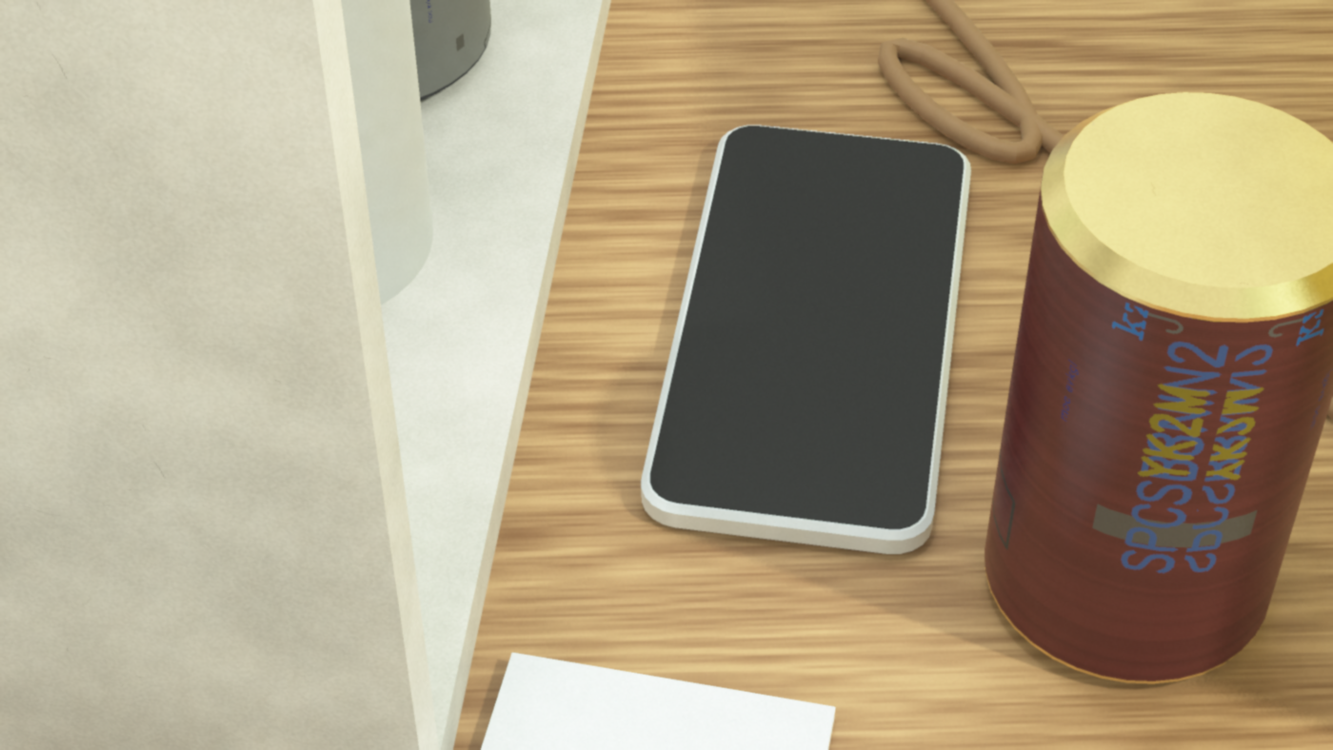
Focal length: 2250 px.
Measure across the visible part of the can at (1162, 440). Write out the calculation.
Real span ≈ 13.2 cm
Edge pixels: (1126, 681), (1216, 94)
Span in pixels = √((1216 − 1126)² + (681 − 94)²) = 594 px
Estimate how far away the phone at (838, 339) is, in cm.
57.5
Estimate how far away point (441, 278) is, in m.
0.58
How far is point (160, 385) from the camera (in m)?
0.38
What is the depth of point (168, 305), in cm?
36.5
